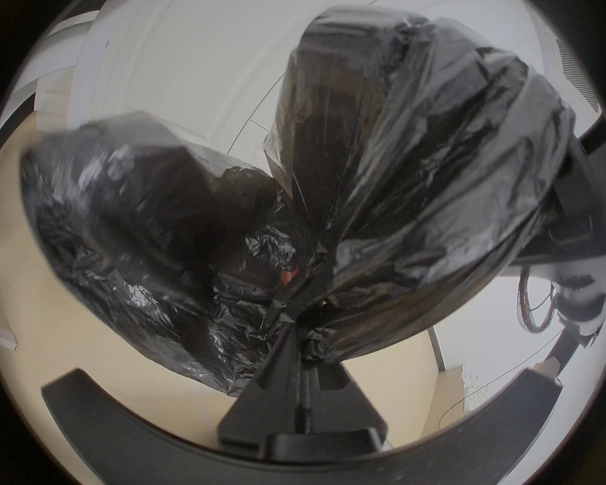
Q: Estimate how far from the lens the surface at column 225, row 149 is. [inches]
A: 16.0 inches
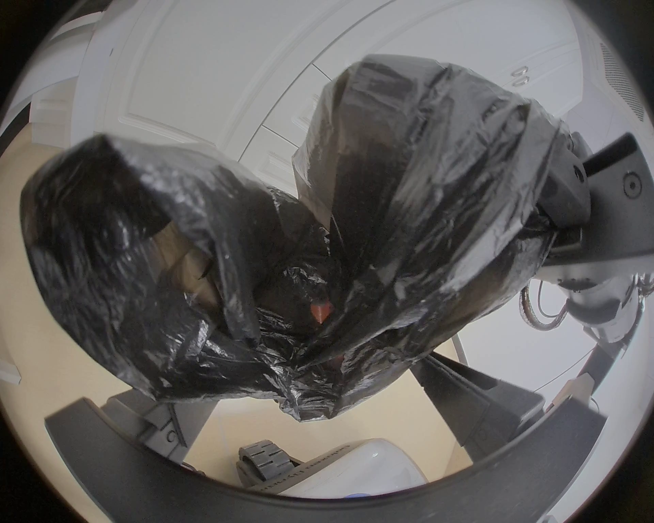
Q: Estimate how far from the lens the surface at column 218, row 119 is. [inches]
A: 11.8 inches
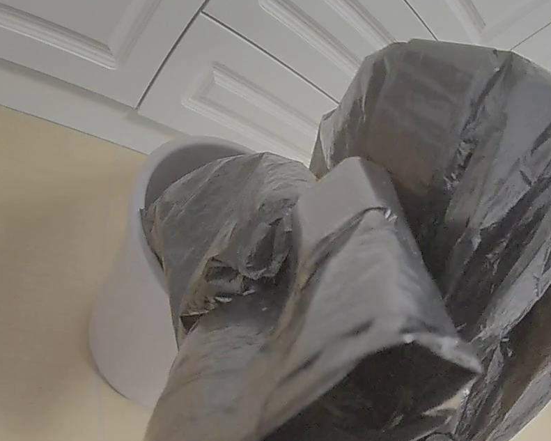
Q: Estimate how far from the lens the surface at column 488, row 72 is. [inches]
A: 3.7 inches
